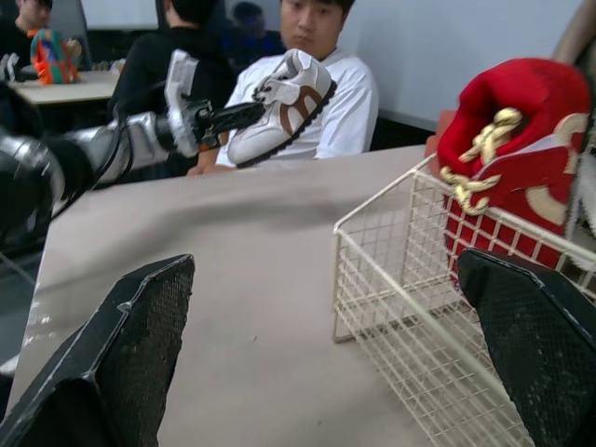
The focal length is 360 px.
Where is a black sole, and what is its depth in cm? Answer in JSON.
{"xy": [323, 102], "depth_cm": 44.6}
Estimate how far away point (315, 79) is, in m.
0.435
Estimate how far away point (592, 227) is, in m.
0.198
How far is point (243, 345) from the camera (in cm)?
29.9
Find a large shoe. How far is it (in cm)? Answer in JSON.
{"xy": [294, 93], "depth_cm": 43.5}
